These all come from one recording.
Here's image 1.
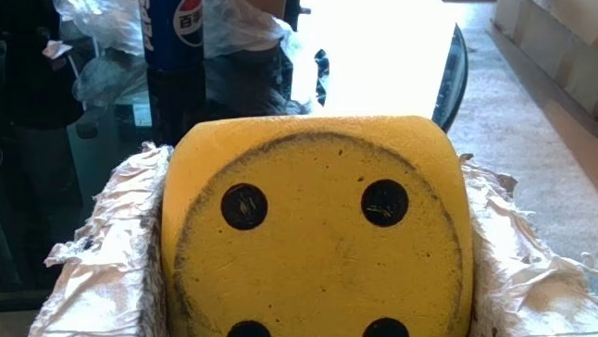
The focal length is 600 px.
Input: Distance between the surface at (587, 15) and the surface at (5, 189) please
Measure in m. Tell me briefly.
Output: It comes to 1.282 metres.
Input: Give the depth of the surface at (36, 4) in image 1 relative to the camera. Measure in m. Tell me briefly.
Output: 0.650 metres from the camera.
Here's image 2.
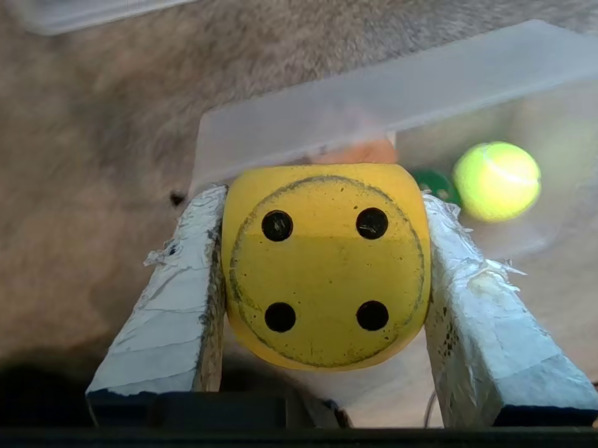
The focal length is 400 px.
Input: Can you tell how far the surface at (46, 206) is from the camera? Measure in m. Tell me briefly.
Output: That's 0.306 metres.
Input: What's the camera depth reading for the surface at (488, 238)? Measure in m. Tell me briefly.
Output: The depth is 0.369 metres.
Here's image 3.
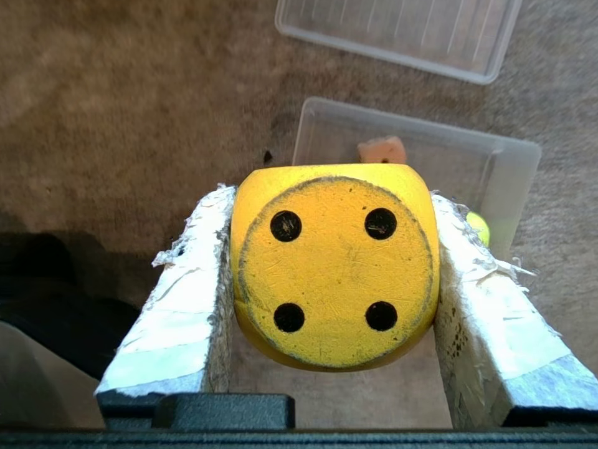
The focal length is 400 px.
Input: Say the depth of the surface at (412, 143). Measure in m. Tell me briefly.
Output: Roughly 0.506 metres.
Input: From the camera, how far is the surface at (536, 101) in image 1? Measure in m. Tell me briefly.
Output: I'd say 1.512 metres.
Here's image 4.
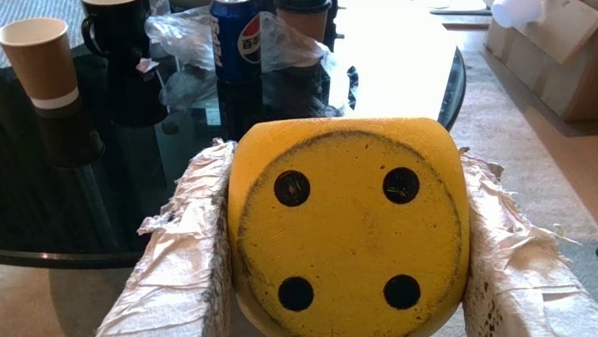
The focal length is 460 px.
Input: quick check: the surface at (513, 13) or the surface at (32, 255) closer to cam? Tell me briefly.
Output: The surface at (32, 255) is in front.
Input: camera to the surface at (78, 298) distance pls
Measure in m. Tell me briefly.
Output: About 0.890 metres from the camera.
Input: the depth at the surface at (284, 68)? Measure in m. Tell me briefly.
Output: I'd estimate 0.700 metres.
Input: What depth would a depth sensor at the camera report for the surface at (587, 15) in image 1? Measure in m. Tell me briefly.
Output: That's 1.367 metres.
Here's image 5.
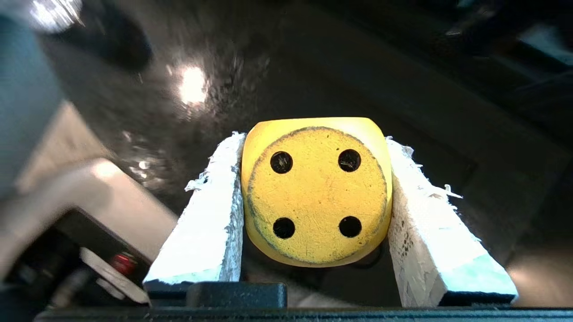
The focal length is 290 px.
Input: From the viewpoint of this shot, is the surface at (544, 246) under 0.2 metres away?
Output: Nope
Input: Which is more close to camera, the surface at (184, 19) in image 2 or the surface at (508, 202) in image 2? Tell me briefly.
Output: The surface at (184, 19) in image 2 is closer to the camera.
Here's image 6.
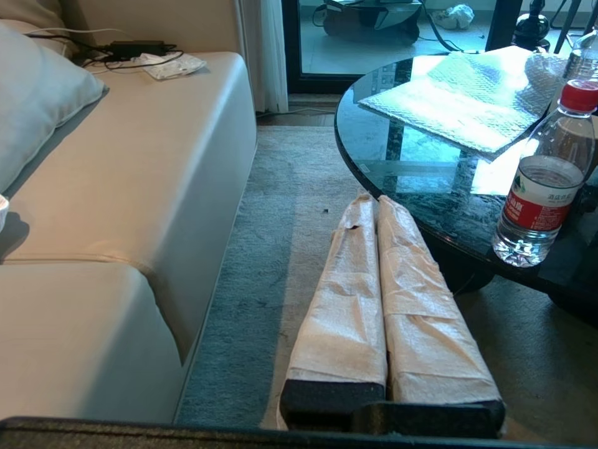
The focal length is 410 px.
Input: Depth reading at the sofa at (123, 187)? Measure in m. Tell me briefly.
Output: Approximately 0.646 metres.
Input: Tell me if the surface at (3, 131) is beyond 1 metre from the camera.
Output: Nope
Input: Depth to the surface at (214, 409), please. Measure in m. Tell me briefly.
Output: Roughly 0.807 metres.
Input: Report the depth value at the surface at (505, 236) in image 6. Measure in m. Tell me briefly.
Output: The depth is 0.457 metres.
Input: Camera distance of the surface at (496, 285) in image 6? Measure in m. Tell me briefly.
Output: Roughly 1.004 metres.
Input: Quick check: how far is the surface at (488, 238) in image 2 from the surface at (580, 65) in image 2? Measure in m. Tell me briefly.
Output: It comes to 0.164 metres.
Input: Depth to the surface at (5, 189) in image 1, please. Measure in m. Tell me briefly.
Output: Maybe 0.497 metres.
